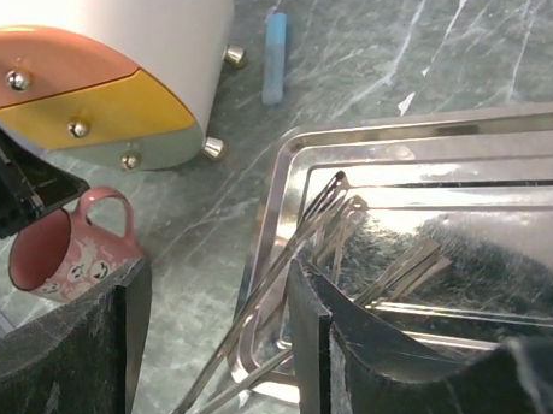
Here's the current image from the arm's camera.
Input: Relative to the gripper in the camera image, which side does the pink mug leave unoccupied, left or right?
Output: right
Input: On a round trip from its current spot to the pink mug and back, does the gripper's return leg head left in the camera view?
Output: no
